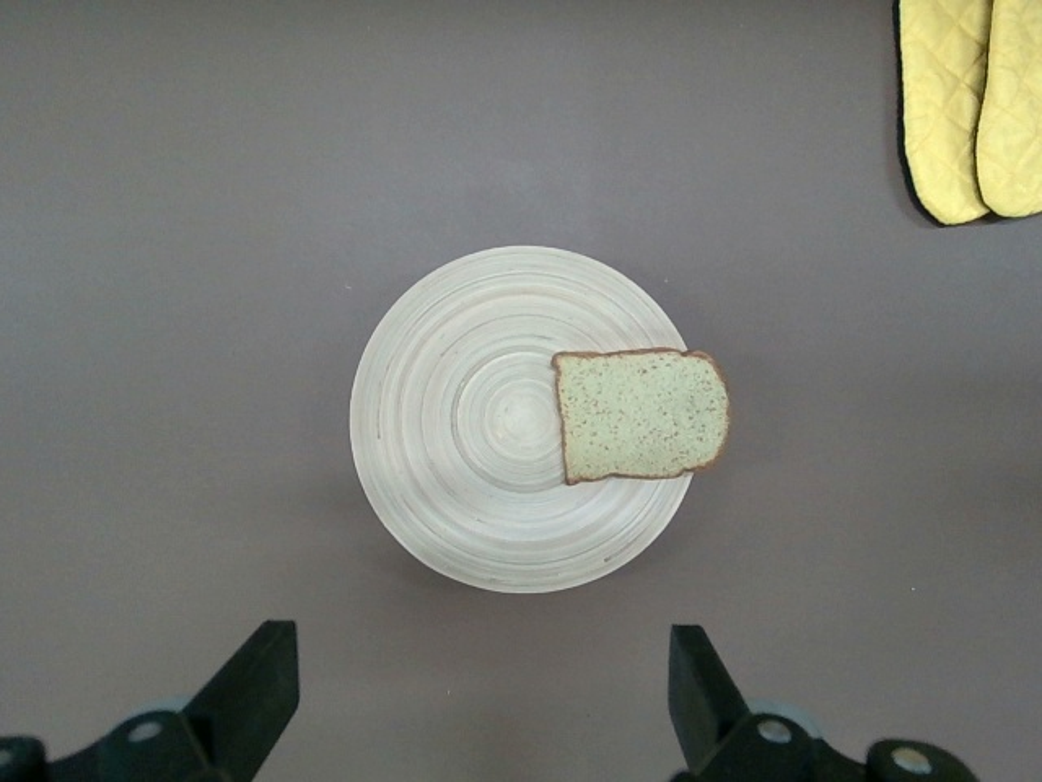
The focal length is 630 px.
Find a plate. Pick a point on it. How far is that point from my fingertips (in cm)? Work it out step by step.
Where the fingertips would meet: at (486, 636), depth ≈ 16.4 cm
Plate: at (453, 403), depth ≈ 55.8 cm
Ahead = object depth - fingertip depth = 55.8 - 16.4 = 39.4 cm
Right of the fingertips ≈ -5.4 cm
Down from the fingertips ≈ -5.8 cm
Total distance = sqrt(ahead^2 + right^2 + down^2) = sqrt(39.4^2 + (-5.4)^2 + (-5.8)^2) = 40.2 cm
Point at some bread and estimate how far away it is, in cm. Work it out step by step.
Location: (645, 414)
Opposite edges: (561, 418), (728, 407)
Size in the image = sqrt((728 - 561)^2 + (418 - 407)^2) = 167 px
Actual size ≈ 13.9 cm
Depth = focal length * actual size / size in the image = 630 * 13.9 / 167 = 52.4 cm
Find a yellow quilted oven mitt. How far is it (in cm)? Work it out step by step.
Location: (941, 36)
Opposite edges: (904, 112), (979, 112)
Size in the image = 979 - 904 = 75 px
Actual size ≈ 6.2 cm
Depth = focal length * actual size / size in the image = 630 * 6.2 / 75 = 52.1 cm
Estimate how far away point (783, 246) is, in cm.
56.4
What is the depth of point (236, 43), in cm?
52.7
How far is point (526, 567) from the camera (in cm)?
55.8
